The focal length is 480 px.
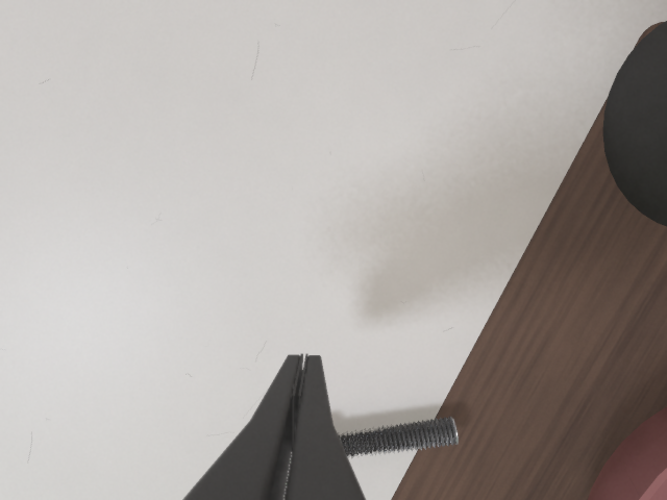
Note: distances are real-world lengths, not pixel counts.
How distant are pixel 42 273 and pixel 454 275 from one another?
172mm

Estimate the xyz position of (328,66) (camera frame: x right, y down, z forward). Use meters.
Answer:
(-0.002, -0.073, 0.191)

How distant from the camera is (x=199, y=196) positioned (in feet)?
0.647

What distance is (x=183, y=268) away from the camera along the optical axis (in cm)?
20.1

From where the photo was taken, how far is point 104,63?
0.188m

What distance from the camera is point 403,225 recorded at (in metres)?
0.201

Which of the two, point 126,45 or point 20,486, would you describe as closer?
point 126,45

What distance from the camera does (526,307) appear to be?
8.16 inches

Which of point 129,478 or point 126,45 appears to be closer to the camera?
point 126,45

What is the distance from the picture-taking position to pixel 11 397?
208 mm

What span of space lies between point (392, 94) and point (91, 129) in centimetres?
12.1

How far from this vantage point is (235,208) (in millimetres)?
198

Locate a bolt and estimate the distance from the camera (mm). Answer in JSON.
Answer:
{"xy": [402, 438], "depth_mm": 200}

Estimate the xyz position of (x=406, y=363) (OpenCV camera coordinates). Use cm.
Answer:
(3.2, 4.9, 21.0)

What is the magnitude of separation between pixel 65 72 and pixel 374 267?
145 millimetres

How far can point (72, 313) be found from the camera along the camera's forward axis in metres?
0.203

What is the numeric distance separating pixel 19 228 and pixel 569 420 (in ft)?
0.817
